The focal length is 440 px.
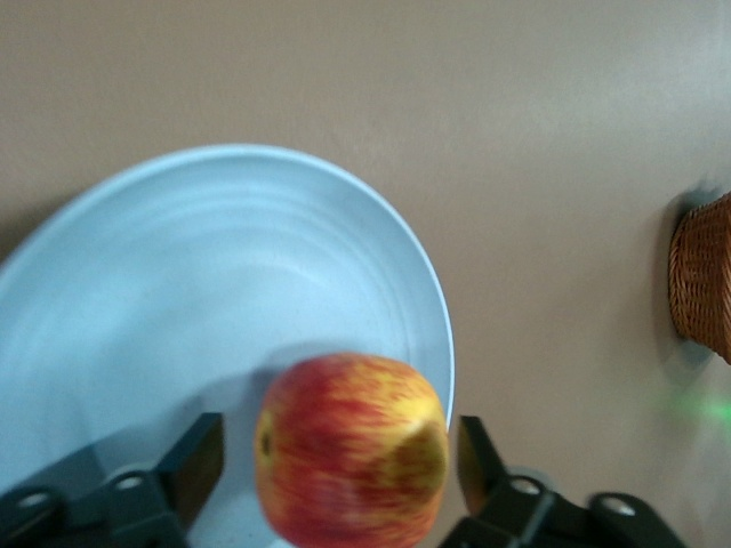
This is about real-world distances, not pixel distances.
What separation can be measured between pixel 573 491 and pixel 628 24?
0.455m

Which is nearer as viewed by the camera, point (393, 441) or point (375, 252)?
point (393, 441)

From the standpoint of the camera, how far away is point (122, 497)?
0.334 ft

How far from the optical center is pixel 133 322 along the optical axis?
0.157 metres

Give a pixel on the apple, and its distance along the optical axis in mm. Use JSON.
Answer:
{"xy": [350, 445], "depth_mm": 136}

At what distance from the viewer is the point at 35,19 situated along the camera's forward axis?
143mm

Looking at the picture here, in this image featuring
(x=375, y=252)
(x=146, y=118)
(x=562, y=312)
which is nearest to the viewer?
(x=146, y=118)

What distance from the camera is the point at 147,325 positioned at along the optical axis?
0.160 m

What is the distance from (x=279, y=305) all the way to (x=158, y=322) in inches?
1.94

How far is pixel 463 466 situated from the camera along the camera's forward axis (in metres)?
0.141

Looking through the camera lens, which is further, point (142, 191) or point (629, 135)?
point (629, 135)

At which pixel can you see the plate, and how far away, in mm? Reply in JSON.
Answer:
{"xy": [206, 297], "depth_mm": 173}

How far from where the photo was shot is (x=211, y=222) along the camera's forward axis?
0.555 feet

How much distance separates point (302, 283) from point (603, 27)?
403 mm

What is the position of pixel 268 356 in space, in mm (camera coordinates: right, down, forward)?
(-43, 34, 191)

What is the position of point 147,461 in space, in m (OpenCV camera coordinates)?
(-0.080, 0.067, 0.160)

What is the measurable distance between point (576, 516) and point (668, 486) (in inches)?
21.82

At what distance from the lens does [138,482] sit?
108 millimetres

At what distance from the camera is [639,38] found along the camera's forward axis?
18.24 inches
